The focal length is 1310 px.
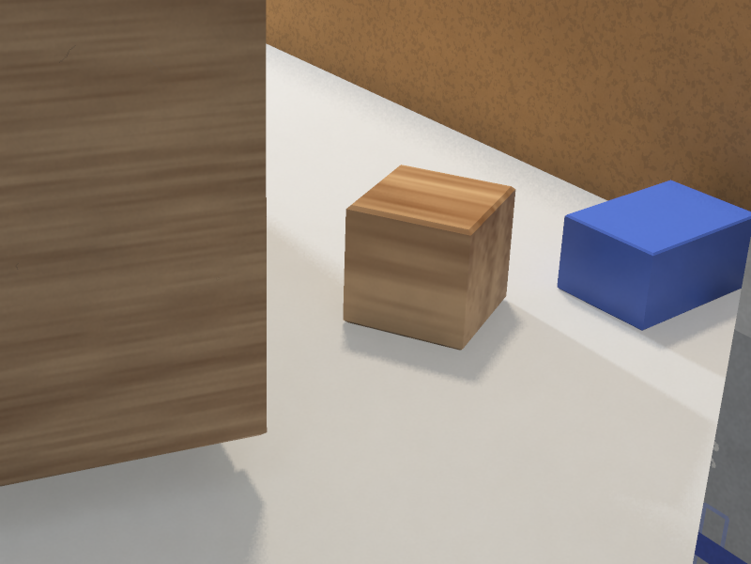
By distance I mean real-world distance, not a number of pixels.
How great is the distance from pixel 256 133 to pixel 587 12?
18.3cm

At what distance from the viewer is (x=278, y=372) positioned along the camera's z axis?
29.5 centimetres

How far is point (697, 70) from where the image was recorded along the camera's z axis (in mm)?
352

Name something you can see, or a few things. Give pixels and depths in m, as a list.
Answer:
- block (427, 255): 0.299 m

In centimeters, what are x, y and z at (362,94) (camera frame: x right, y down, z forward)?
(-0.5, -6.7, 47.2)

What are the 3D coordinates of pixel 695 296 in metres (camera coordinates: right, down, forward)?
(0.080, 0.004, 0.327)

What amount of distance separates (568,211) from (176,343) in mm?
177

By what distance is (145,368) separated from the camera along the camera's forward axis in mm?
235

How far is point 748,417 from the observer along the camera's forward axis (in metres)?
0.195

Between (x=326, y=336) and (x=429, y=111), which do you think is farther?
(x=429, y=111)

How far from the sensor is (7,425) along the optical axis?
22.9cm

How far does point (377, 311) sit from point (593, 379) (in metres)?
0.053

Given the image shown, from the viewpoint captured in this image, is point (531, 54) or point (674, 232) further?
point (531, 54)

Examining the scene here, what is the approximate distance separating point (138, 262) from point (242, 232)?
19 mm

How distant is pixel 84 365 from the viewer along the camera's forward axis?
23.0cm

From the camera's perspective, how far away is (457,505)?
9.94 inches

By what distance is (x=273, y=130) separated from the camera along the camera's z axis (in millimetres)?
436

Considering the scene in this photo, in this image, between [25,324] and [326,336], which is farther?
[326,336]
